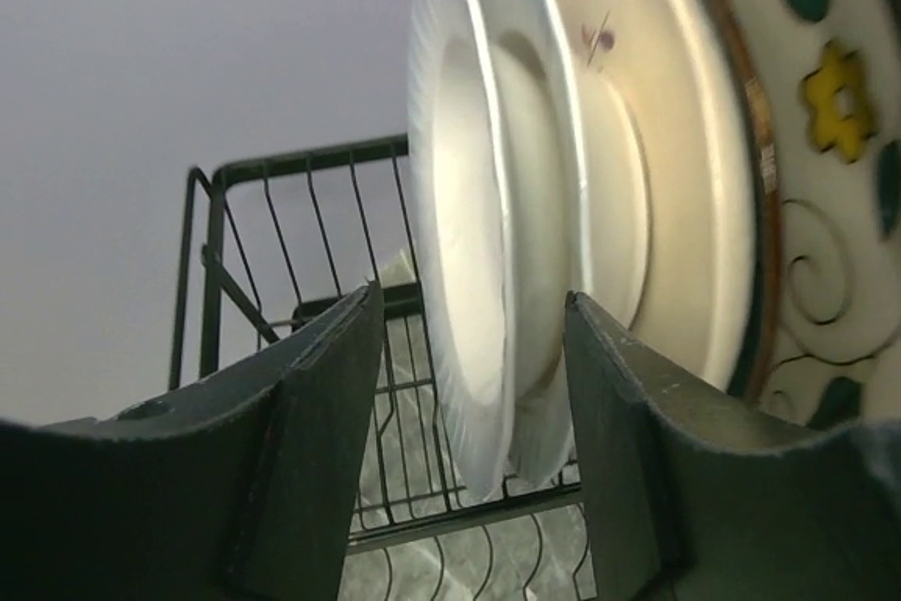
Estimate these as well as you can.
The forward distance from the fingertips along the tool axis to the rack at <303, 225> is 220 millimeters.
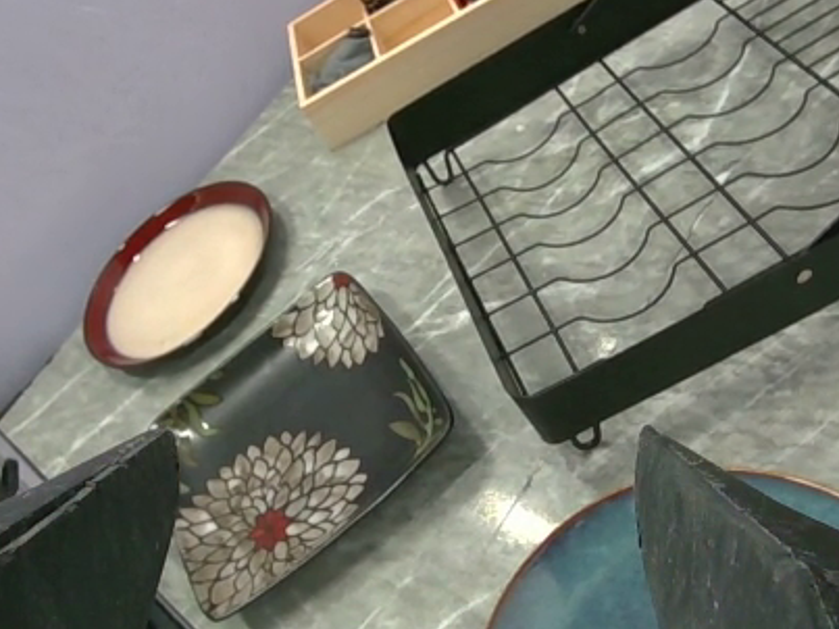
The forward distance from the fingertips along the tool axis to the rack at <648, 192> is 340 millimeters.
